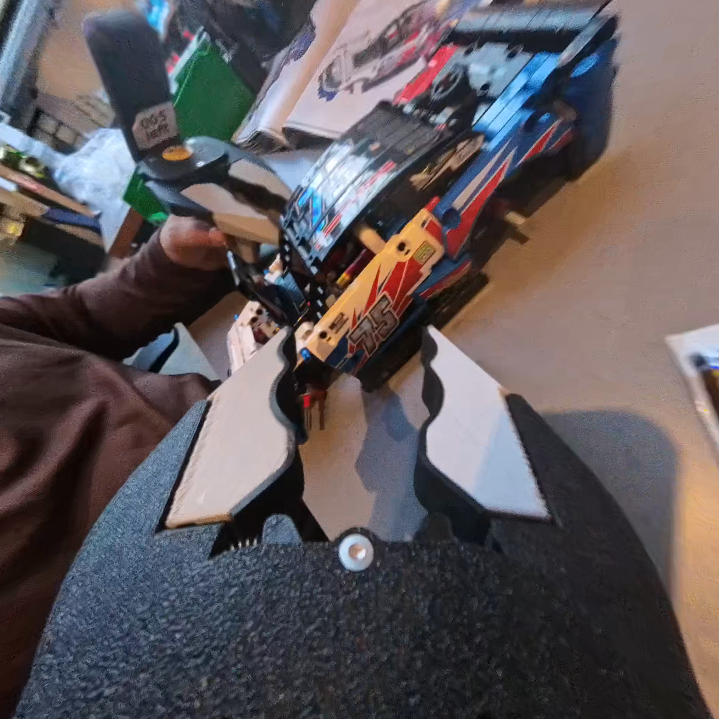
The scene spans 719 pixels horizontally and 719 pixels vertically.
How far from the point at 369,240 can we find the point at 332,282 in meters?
0.03

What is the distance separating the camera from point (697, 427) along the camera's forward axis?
0.340 feet

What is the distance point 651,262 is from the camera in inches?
4.93

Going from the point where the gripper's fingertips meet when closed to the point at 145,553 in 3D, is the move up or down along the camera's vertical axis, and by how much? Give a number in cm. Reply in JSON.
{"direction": "down", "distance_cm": 4.9}

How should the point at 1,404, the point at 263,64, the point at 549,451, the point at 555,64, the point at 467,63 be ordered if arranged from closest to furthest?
1. the point at 549,451
2. the point at 555,64
3. the point at 467,63
4. the point at 1,404
5. the point at 263,64

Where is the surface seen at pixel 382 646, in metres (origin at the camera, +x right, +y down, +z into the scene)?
(0.003, 0.040, 0.042)

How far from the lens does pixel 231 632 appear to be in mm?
43

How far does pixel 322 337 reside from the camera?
163 millimetres

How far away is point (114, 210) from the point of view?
0.85 m

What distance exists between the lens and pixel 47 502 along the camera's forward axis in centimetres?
22.5

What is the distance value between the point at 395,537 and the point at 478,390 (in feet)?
0.35

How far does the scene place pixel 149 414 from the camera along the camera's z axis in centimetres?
29.9

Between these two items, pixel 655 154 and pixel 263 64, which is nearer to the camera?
pixel 655 154

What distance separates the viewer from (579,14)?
12.5 centimetres

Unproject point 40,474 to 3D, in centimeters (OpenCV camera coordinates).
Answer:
(-24.6, 8.8, 23.2)

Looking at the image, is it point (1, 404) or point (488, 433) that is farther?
point (1, 404)

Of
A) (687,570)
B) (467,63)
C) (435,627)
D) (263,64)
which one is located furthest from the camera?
(263,64)

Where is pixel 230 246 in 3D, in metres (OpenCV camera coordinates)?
(-0.118, -0.104, 0.278)

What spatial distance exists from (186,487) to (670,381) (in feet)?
0.53

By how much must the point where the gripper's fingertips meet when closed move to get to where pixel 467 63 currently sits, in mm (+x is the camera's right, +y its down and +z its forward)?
(57, -141, 5)

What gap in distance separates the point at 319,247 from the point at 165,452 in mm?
121

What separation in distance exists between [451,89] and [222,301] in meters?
0.35

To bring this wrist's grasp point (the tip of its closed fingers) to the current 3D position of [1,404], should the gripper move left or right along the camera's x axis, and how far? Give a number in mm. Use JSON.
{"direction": "left", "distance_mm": 302}

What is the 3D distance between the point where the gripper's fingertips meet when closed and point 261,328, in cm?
10.4

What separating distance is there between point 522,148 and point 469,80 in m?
0.05

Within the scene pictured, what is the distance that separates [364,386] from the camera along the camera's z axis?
0.19 meters

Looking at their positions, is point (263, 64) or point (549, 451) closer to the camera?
point (549, 451)
